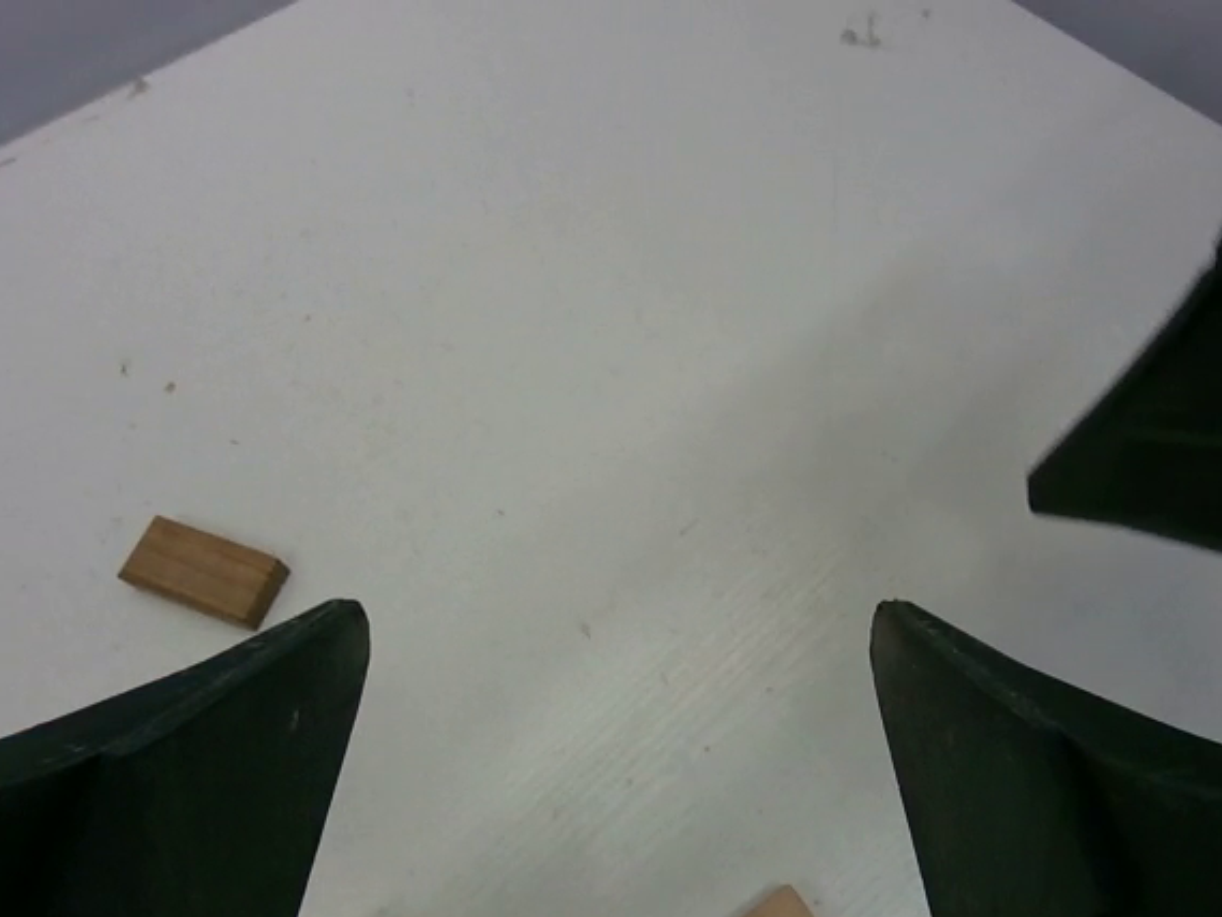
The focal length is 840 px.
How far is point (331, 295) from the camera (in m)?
0.418
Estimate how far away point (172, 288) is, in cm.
41.9
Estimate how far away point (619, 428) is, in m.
0.385
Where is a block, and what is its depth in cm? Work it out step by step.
Location: (228, 580)
Endpoints: (192, 606), (216, 537)
Span in pixels = sqrt((216 - 192)**2 + (606 - 537)**2) = 73 px
Actual span ~ 2.9 cm
Distance = focal length * actual span / span in pixels = 840 * 2.9 / 73 = 33.4 cm
